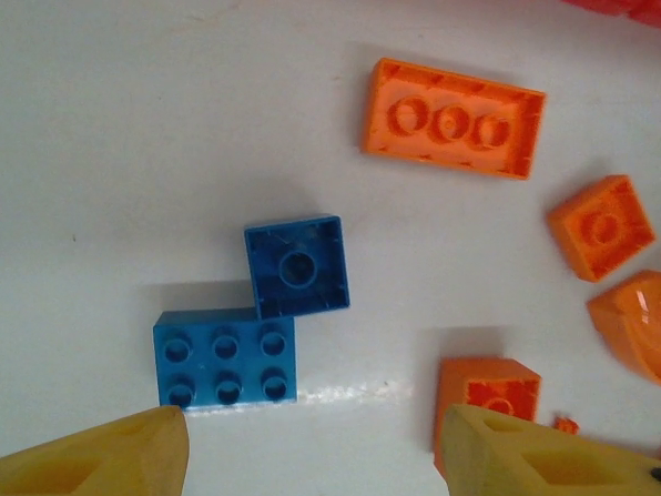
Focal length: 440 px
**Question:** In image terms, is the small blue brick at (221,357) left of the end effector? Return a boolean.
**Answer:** True

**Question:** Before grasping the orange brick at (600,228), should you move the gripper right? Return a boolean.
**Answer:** True

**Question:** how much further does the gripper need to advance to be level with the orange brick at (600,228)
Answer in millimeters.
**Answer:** 97 millimeters in the pointing direction.

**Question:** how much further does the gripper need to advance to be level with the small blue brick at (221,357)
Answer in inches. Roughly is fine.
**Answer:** 2 inches along the approach axis.

